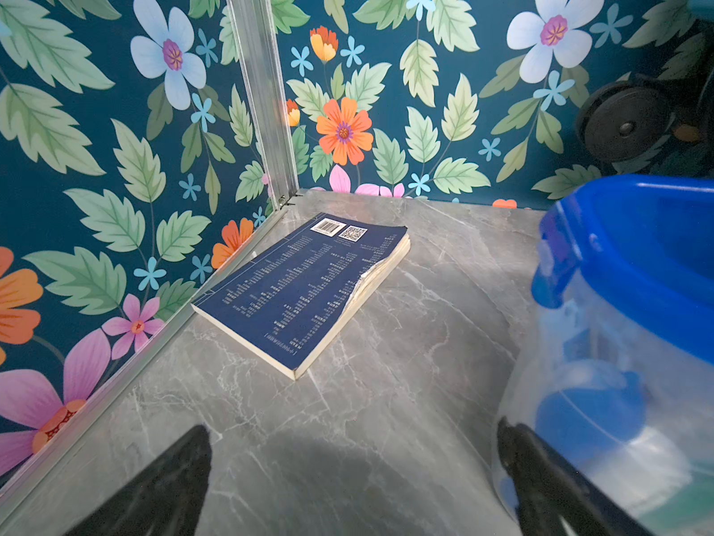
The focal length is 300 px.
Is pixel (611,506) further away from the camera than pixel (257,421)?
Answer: No
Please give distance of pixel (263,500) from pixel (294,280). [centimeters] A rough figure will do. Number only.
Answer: 17
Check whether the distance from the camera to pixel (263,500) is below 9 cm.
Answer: No
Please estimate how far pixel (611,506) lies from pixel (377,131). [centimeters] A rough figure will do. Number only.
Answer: 44
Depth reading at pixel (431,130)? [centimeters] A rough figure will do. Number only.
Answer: 41
